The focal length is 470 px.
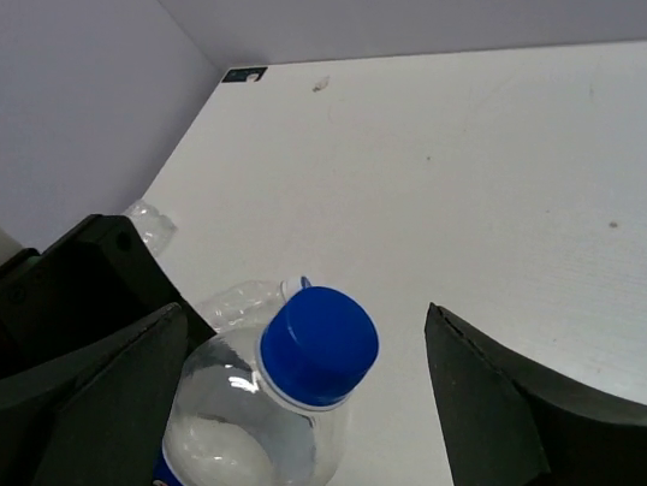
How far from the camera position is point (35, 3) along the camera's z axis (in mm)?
693

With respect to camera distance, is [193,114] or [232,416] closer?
[232,416]

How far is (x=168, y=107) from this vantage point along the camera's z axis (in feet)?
2.864

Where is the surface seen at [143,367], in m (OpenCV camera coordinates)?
(-0.045, 0.031, 0.117)

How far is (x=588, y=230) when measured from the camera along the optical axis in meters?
0.403

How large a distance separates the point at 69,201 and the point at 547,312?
2.383 ft

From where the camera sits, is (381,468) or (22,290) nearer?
(22,290)

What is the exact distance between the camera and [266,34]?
0.764 metres

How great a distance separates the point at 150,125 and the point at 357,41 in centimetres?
40.6

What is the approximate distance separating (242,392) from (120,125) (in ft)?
2.578

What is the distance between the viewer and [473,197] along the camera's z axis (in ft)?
1.577

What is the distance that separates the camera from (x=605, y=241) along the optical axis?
1.284ft

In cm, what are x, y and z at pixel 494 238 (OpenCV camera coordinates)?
(16.2, -0.4, 44.4)

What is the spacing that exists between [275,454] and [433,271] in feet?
1.126

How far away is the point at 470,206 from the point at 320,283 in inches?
7.02

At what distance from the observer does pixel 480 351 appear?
0.335 ft

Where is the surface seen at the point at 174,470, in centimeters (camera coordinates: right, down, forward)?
(-4.7, 7.3, 14.6)

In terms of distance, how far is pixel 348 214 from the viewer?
0.554 m

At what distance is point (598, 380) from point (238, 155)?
0.570 metres

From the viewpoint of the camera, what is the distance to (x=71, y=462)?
8.4cm

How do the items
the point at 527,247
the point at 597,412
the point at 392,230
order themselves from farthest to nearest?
the point at 392,230 → the point at 527,247 → the point at 597,412

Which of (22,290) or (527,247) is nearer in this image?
(22,290)

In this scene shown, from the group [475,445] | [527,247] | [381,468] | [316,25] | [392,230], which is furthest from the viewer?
[316,25]
